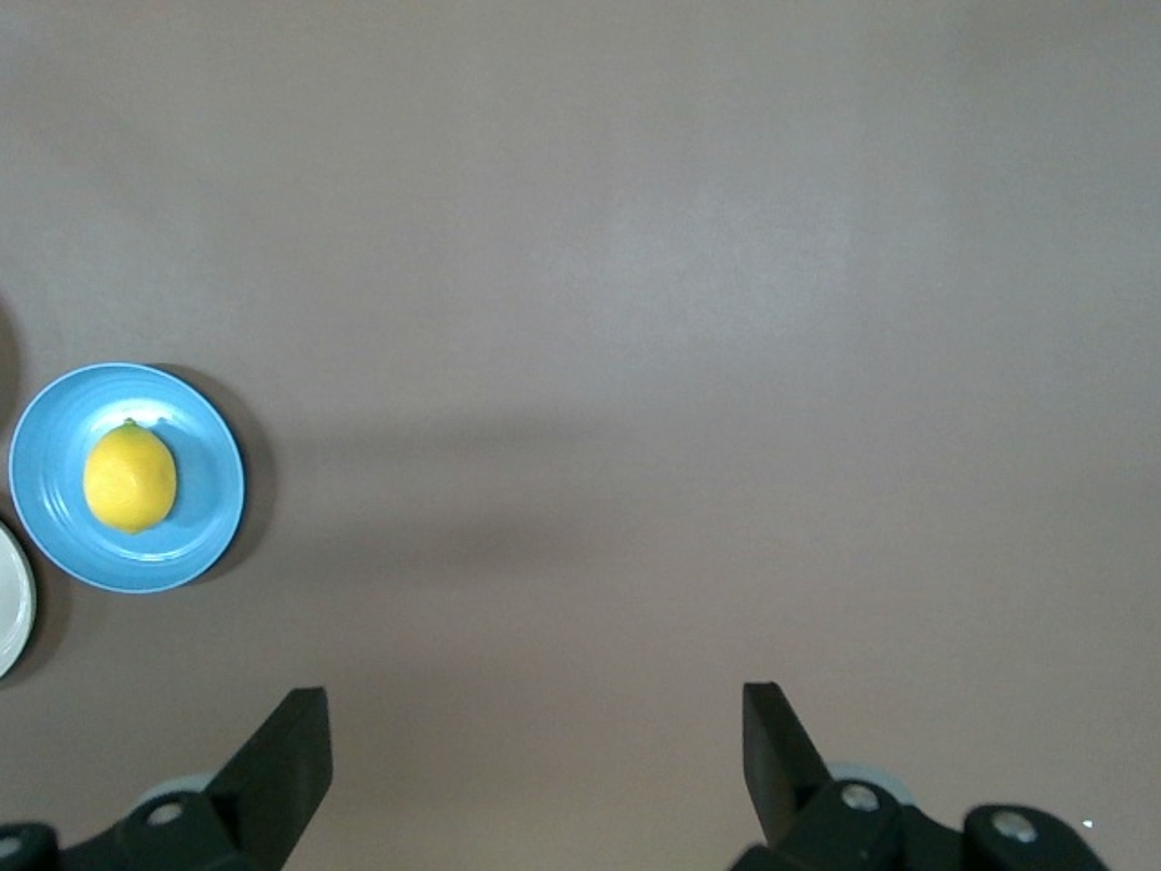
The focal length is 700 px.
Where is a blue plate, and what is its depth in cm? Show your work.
Location: (86, 403)
Edges: (126, 363), (126, 592)
Span in the image = 592 - 363 = 229 px
Real span ≈ 20.2 cm
Distance = focal length * real span / span in the image = 700 * 20.2 / 229 = 61.7 cm
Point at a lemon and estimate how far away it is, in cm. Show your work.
Location: (131, 472)
Edges: (95, 445), (165, 516)
Span in the image = sqrt((165 - 95)^2 + (516 - 445)^2) = 100 px
Real span ≈ 7.8 cm
Distance = focal length * real span / span in the image = 700 * 7.8 / 100 = 54.6 cm
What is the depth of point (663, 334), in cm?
59.1
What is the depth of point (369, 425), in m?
0.608
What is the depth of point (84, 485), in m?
0.614
